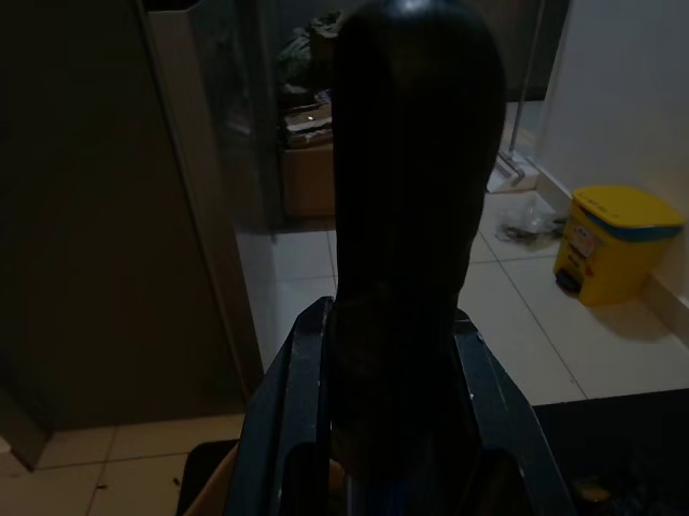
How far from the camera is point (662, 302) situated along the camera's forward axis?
1.051 metres

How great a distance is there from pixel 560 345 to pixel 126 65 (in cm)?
102.6

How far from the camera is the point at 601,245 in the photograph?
101.1 cm

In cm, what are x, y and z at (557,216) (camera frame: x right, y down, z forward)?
(66.4, -13.1, 133.0)

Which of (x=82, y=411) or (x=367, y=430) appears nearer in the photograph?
(x=367, y=430)

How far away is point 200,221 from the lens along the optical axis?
0.604 metres

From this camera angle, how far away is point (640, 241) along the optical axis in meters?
0.984

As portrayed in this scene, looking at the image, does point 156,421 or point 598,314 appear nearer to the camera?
point 156,421

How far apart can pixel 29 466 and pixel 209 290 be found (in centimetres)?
55.4

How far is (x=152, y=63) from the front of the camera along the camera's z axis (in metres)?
0.487

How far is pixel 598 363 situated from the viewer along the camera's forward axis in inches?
37.82

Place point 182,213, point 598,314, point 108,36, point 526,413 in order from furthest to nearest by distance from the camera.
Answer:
1. point 598,314
2. point 182,213
3. point 108,36
4. point 526,413

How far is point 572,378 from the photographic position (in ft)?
3.063

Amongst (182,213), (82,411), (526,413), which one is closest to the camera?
(526,413)

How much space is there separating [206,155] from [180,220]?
108 millimetres

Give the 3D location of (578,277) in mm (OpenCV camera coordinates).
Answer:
(615, 52, 1117)

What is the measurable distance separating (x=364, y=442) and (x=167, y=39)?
0.524 m

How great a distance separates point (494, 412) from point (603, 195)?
1.183m

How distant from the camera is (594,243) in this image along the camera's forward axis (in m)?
1.026

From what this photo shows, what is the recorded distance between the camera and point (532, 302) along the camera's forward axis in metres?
1.132

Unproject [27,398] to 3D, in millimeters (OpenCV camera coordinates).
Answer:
(-607, 268, 807)

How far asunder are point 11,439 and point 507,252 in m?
1.285

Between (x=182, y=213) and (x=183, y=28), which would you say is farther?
(x=182, y=213)
